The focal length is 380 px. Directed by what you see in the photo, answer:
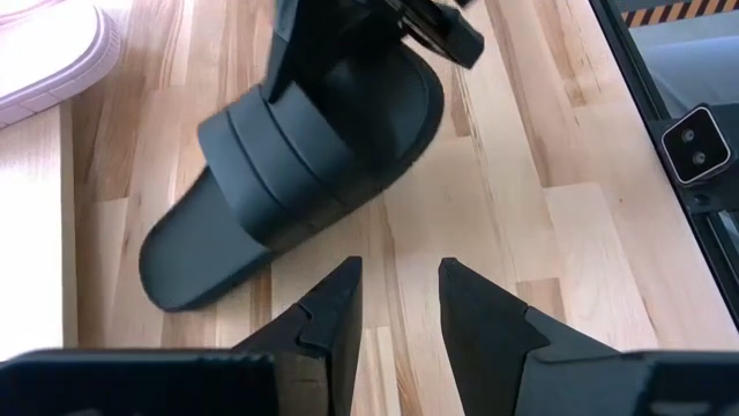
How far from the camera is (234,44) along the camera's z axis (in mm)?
390

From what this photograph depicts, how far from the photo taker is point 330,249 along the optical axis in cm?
29.9

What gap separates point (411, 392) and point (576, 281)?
14.3 centimetres

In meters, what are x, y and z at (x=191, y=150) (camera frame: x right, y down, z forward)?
(-0.169, -0.056, 0.347)

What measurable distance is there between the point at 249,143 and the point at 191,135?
186 mm

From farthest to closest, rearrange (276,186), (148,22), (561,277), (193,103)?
(148,22), (193,103), (561,277), (276,186)

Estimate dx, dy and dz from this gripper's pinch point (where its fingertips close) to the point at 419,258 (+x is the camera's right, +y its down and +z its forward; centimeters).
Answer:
(2.7, 1.7, 18.0)

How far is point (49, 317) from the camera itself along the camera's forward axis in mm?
259

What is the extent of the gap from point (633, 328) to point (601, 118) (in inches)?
6.66

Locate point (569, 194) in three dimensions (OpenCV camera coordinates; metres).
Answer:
(0.156, -0.013, 0.292)

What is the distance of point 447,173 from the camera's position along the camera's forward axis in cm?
31.0

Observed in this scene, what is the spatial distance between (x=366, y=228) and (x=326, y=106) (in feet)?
0.392

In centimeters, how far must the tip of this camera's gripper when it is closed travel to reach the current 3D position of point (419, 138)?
10.9

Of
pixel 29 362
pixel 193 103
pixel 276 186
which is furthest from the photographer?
pixel 193 103

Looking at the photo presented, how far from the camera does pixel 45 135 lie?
1.036 feet

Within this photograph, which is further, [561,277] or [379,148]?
[561,277]

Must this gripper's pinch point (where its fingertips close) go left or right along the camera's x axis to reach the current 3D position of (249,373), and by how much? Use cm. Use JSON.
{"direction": "left", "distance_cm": 2.2}

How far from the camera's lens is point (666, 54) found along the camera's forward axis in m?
0.326

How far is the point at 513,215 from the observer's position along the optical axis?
0.292m

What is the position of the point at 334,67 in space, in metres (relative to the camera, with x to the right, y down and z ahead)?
(-0.021, -0.080, 0.207)

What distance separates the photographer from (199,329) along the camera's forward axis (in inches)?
11.41

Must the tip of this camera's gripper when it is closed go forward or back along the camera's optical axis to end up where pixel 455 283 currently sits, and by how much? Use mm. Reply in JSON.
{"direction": "back", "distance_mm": 22}

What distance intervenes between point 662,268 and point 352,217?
0.760 ft

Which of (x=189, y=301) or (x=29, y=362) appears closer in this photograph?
(x=29, y=362)

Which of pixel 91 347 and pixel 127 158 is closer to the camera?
pixel 91 347

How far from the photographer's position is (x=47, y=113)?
1.066 feet

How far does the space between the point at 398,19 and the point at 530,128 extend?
17.7 cm
